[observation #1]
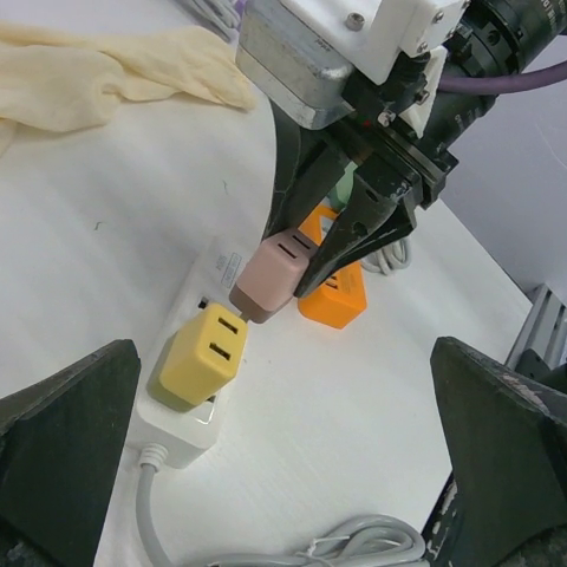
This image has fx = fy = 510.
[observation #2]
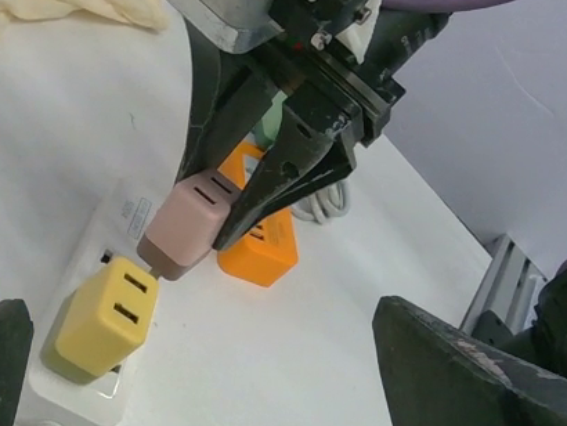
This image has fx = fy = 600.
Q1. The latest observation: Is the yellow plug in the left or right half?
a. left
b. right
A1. a. left

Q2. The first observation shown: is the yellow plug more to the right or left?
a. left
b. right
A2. a. left

